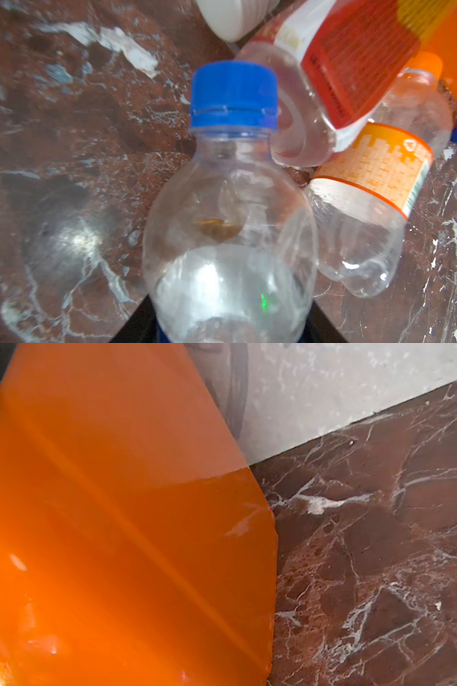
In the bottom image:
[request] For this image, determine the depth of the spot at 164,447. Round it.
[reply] 0.30 m
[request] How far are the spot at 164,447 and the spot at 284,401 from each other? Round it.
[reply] 0.27 m
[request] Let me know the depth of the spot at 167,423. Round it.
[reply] 0.31 m
